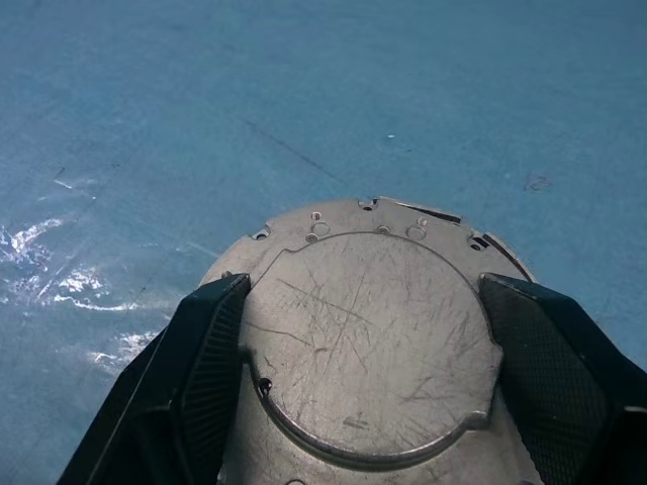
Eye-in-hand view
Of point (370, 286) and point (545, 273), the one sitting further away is point (545, 273).
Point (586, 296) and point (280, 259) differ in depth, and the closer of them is point (280, 259).
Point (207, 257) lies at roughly 0.148 m from the camera.
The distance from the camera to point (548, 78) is 0.186 m.
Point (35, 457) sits 0.117 m from the camera.
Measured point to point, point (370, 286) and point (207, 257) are 0.074 m apart.
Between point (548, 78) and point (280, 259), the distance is 0.165 m.
